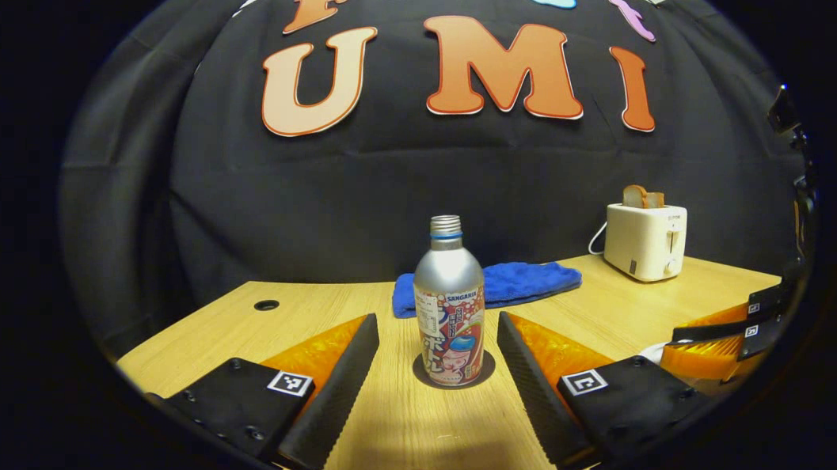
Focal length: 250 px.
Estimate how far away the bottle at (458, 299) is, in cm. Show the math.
Real size ~ 5.0 cm
Edges: (414, 301), (483, 299)
Size in the image = sqrt((483 - 414)**2 + (301 - 299)**2) = 69 px
Depth = focal length * real size / size in the image = 250 * 5.0 / 69 = 18.1 cm
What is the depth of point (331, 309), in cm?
35.2
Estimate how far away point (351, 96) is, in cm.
42.2
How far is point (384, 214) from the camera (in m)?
0.462
